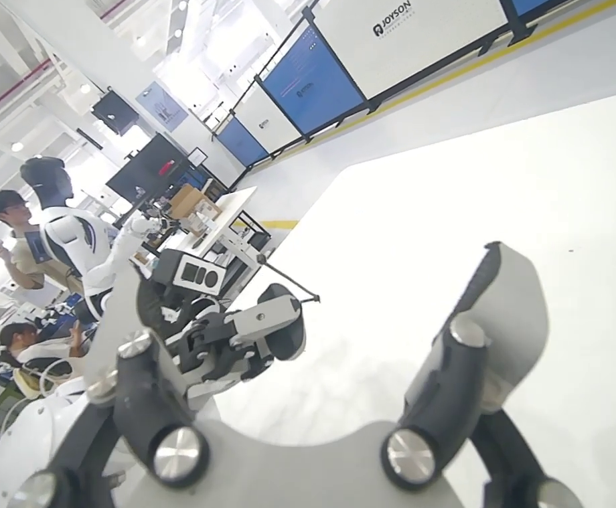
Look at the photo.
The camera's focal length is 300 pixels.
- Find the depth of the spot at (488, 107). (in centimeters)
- 169.2 cm.
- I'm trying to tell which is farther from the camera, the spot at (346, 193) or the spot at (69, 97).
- The spot at (69, 97).
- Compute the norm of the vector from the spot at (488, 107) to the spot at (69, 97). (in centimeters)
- 519.8 cm.
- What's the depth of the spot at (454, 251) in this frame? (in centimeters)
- 34.7 cm.
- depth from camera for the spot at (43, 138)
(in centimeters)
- 447.6 cm.
